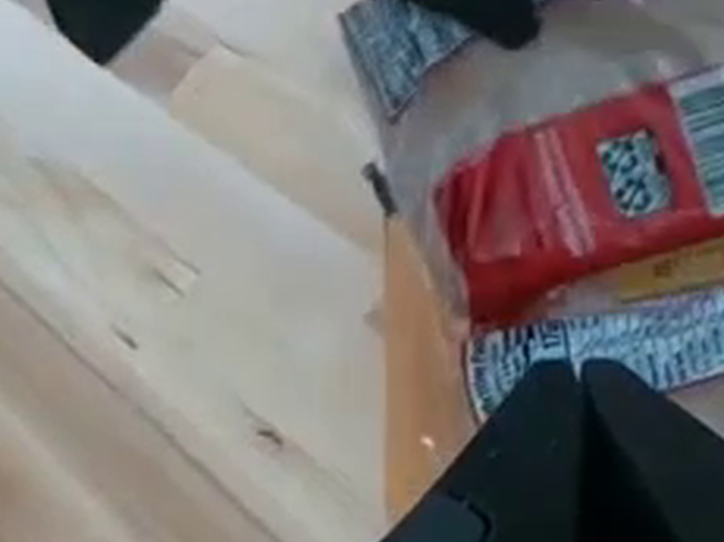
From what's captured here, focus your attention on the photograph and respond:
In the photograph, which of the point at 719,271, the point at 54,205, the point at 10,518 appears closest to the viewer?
the point at 719,271

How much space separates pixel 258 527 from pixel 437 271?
124 mm

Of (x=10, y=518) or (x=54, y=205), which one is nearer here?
(x=10, y=518)

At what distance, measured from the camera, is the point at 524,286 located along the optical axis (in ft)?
0.921

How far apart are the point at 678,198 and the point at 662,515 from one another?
0.206 metres

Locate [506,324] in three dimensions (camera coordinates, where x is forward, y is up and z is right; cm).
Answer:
(29.3, -1.5, 4.2)

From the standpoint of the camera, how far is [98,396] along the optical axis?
41.1cm

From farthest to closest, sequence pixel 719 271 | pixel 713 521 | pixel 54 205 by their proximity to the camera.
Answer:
1. pixel 54 205
2. pixel 719 271
3. pixel 713 521

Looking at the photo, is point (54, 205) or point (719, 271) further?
point (54, 205)

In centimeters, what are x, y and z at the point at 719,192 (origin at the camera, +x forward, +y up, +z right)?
(25.9, 2.0, 9.4)

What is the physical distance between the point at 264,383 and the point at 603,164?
167 mm

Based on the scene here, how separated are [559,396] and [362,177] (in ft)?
1.041

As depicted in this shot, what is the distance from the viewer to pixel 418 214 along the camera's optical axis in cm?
29.4

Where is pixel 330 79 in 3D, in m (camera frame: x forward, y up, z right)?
(0.434, 0.081, -0.012)

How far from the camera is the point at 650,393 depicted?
0.313ft

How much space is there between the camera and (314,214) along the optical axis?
1.338 feet

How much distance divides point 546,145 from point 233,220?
0.178 meters

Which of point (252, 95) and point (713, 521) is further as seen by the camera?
point (252, 95)

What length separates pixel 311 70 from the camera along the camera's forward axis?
441mm

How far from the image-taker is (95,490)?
0.394 metres

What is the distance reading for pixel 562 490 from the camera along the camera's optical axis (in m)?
0.075

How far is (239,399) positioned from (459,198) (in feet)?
0.461

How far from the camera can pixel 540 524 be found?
6.9cm
